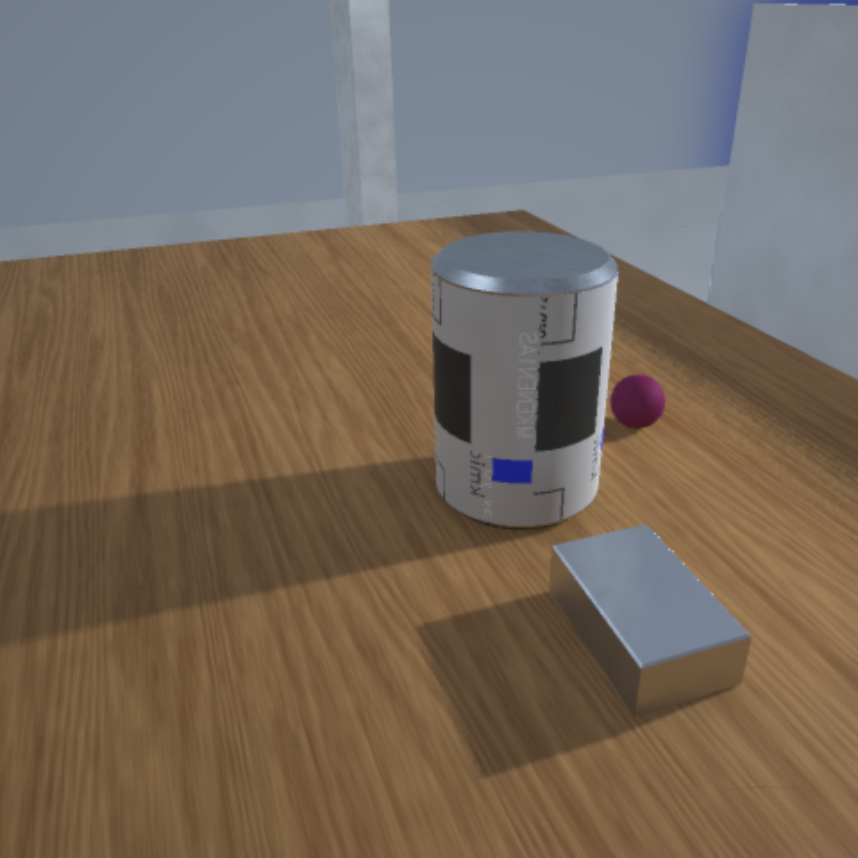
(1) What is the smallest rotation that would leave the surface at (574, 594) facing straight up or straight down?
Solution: about 89 deg
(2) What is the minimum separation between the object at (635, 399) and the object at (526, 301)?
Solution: about 3.8 cm
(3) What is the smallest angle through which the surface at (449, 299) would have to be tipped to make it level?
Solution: about 90 deg
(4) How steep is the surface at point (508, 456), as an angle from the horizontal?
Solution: about 90 deg
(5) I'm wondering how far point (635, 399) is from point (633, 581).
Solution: about 14.5 cm
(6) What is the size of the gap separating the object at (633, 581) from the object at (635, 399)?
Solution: about 10.7 cm
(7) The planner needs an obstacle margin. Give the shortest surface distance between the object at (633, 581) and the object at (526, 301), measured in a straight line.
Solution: about 3.4 cm
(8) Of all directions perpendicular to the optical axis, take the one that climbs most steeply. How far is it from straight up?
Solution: about 29 deg
